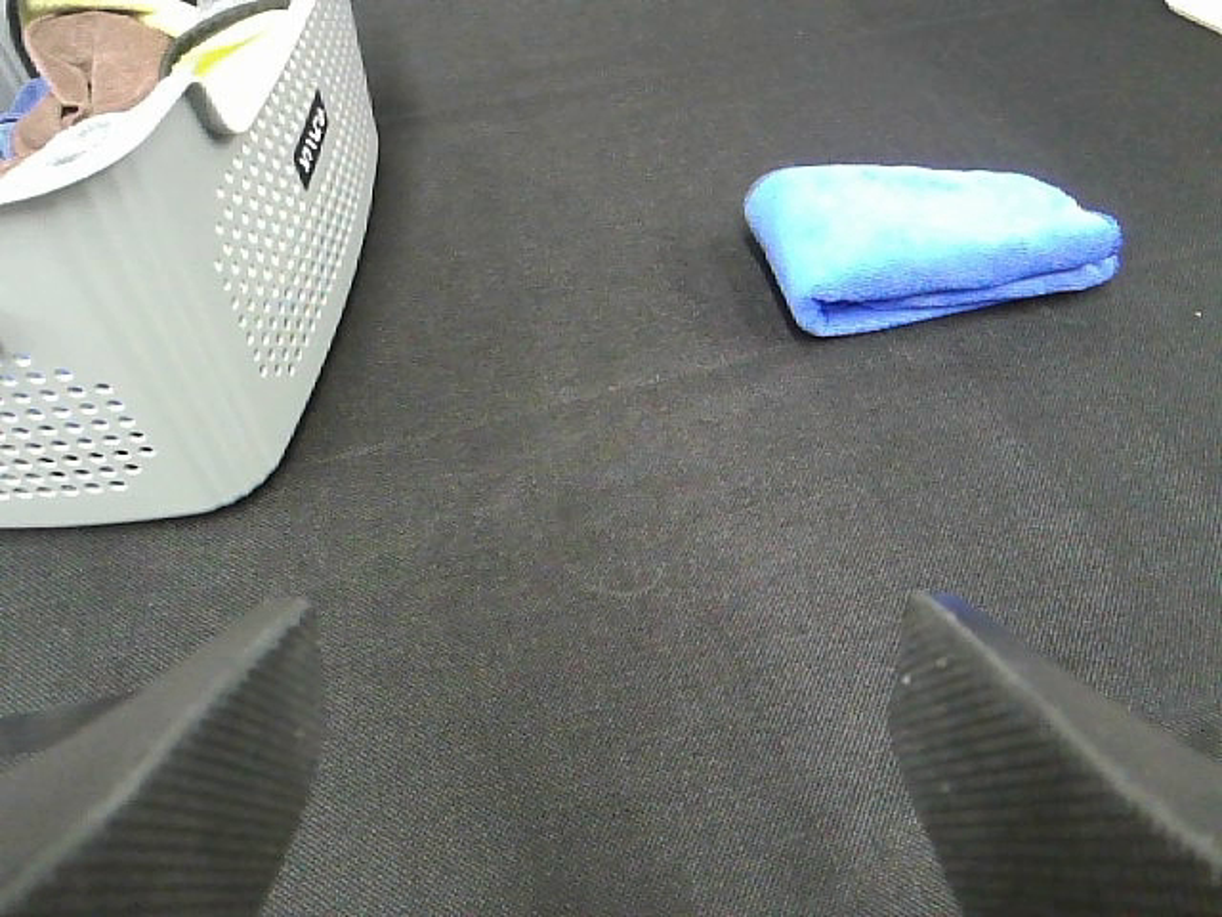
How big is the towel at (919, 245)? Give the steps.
True span ~ 17.9 cm
Opposite edges: (765, 253), (1119, 235)
Span in the image = sqrt((1119 - 765)**2 + (253 - 235)**2) = 354 px
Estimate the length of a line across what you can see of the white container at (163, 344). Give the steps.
True span ~ 18.7 cm
Opposite edges: (189, 77), (189, 512)
Span in the image = 512 - 77 = 435 px
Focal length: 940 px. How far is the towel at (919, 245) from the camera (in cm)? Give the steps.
Distance = focal length * true span / span in the image = 940 * 17.9 / 354 = 47.5 cm
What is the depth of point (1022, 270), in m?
0.49
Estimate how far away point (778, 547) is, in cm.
41.8
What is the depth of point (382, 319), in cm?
51.9
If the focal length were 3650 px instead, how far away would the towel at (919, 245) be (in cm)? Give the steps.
Distance = focal length * true span / span in the image = 3650 * 17.9 / 354 = 184.6 cm
